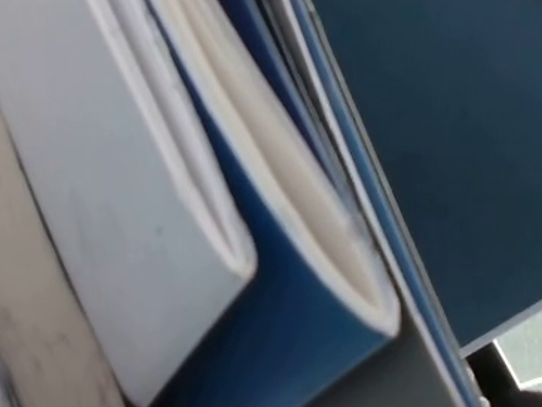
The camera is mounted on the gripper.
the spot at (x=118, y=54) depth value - 9.6 cm
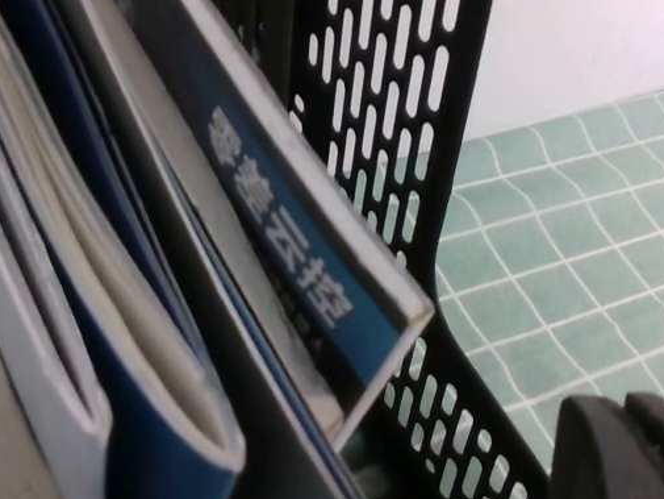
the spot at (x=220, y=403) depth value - 10.3 cm
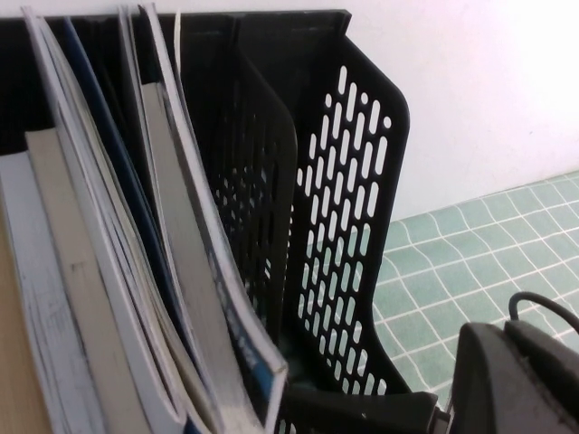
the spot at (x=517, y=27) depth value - 48.8 cm
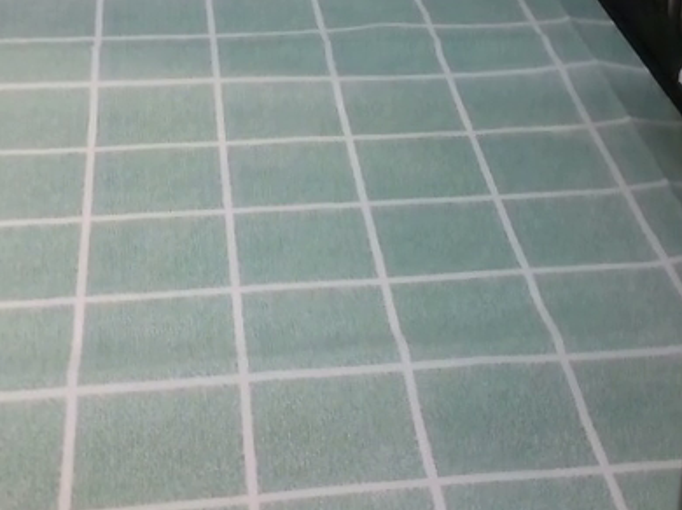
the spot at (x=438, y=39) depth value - 47.5 cm
